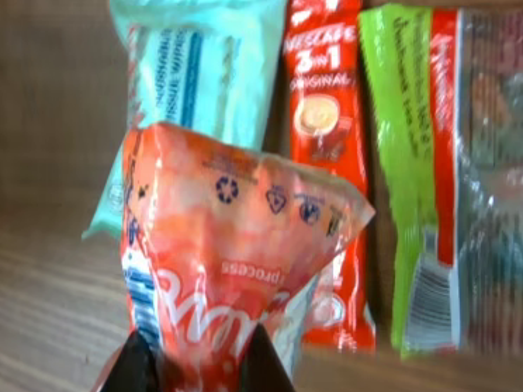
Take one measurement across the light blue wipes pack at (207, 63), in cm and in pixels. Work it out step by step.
True size: about 6.6 cm
Endpoints: (130, 63), (277, 63)
Size in the image = 277 - 130 = 147 px
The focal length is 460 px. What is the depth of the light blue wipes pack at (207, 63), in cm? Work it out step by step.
Distance = focal length * true size / size in the image = 460 * 6.6 / 147 = 20.7 cm
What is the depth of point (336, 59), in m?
0.18
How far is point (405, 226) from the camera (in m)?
0.17
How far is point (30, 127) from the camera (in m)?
0.26
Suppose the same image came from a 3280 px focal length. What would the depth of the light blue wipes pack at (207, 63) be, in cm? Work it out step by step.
Distance = focal length * true size / size in the image = 3280 * 6.6 / 147 = 147.3 cm
